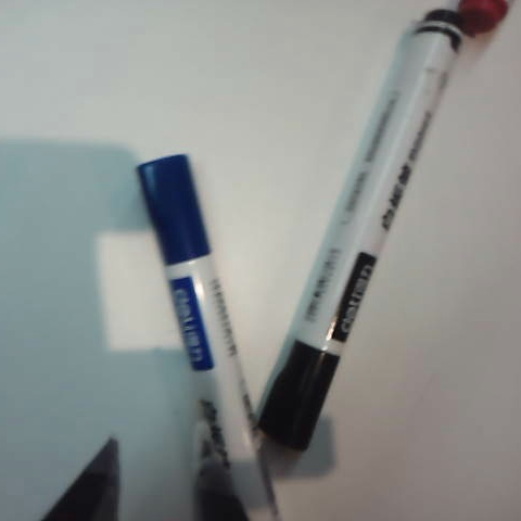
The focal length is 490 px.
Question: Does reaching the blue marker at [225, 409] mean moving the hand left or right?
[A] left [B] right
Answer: [B]

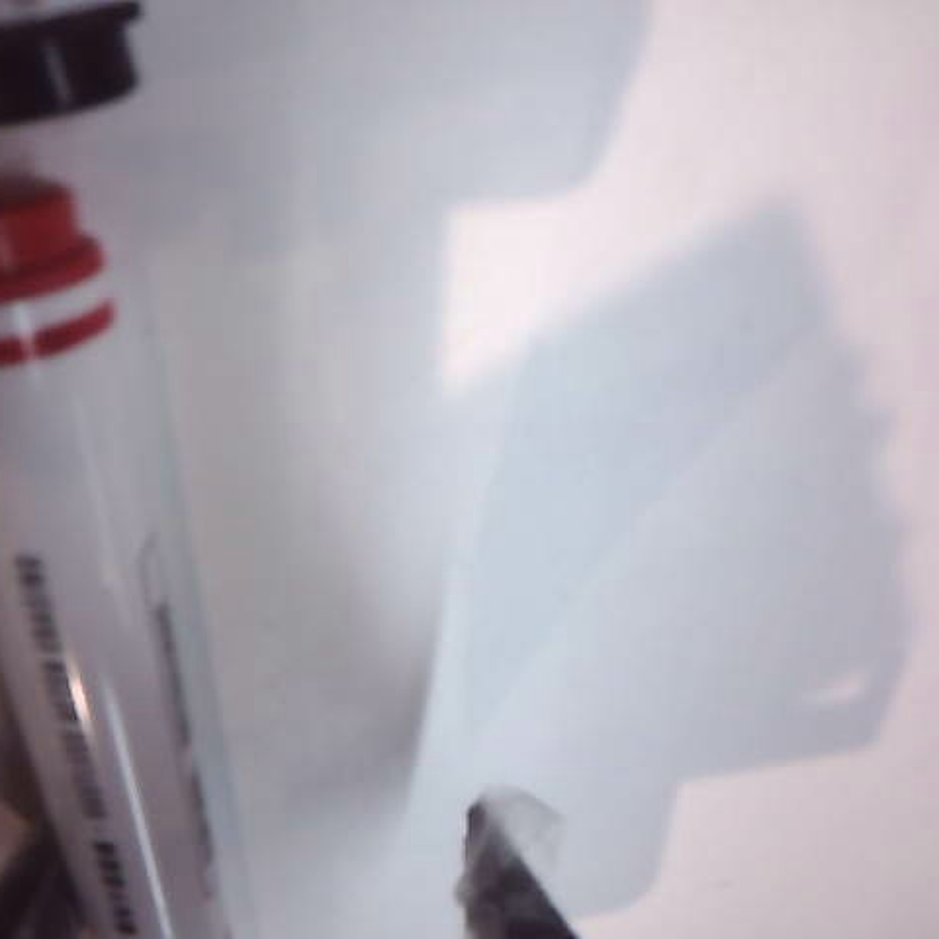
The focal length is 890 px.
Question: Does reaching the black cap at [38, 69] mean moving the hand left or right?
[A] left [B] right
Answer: [A]

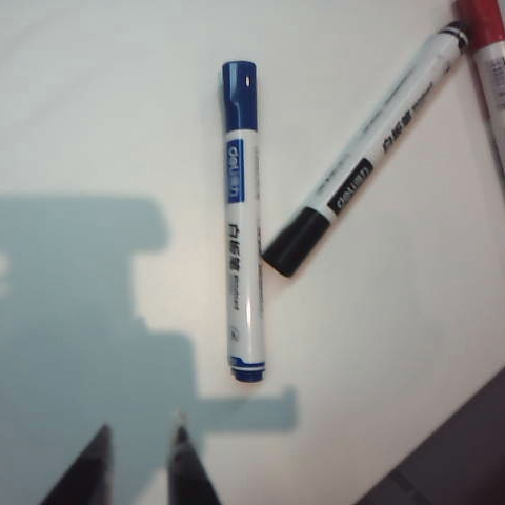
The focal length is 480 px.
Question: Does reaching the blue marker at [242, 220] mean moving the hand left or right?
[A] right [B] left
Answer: [A]

